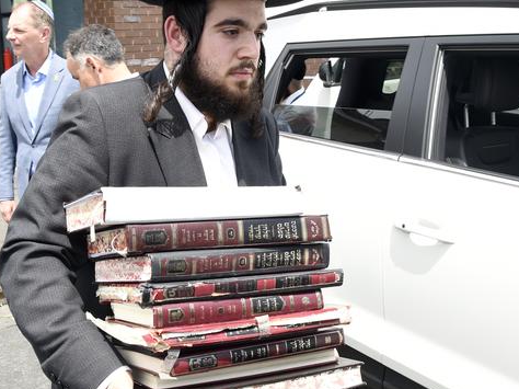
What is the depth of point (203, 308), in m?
1.23
